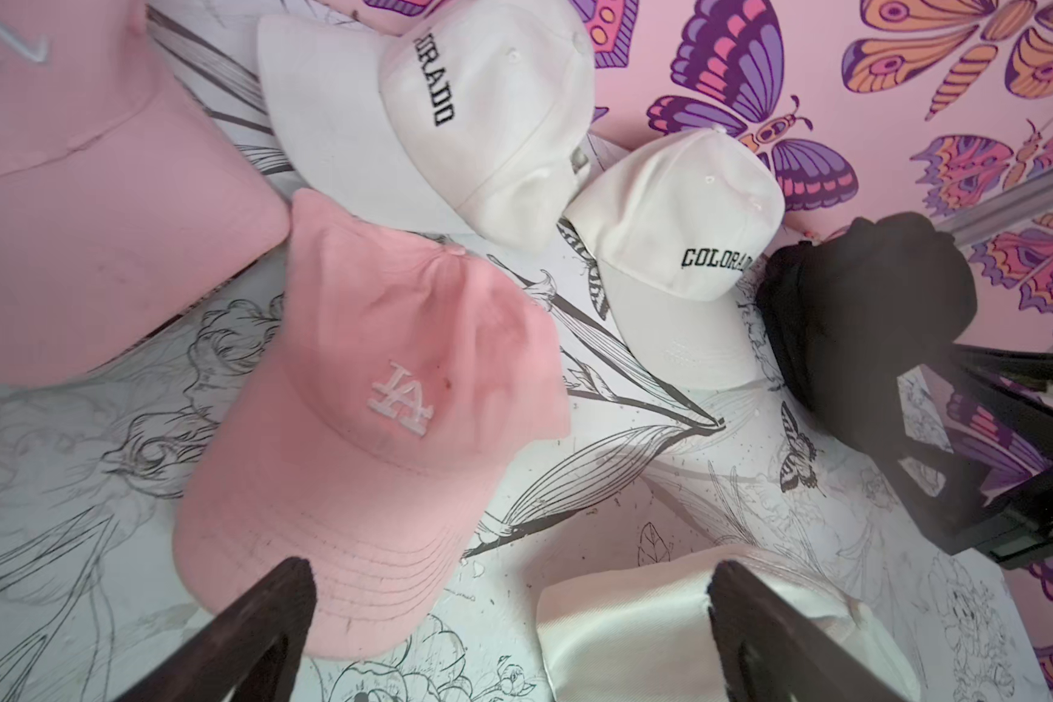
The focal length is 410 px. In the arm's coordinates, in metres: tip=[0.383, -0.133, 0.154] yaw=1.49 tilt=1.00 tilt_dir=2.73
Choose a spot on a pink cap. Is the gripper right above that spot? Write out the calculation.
Pink cap: at (405, 385)
Going straight down, the gripper lands at: (403, 573)
Offset right in the picture ≈ -0.011 m
Offset up in the picture ≈ 0.077 m
Picture right, in the arm's axes = (cos(yaw), sin(yaw)) = (cos(1.49), sin(1.49)) = (0.081, 0.997)
Picture up, in the arm's axes = (-sin(yaw), cos(yaw)) = (-0.997, 0.081)
Move = offset right × picture right + offset up × picture up = -0.011 × (0.081, 0.997) + 0.077 × (-0.997, 0.081) = (-0.078, -0.005) m
New position = tip + move = (0.383, -0.133) + (-0.078, -0.005) = (0.305, -0.138) m
Distance to move = √((-0.078)² + (-0.005)²) = 0.078 m
Lined up (within 0.02 m)? 0.078 ≥ 0.02, so no
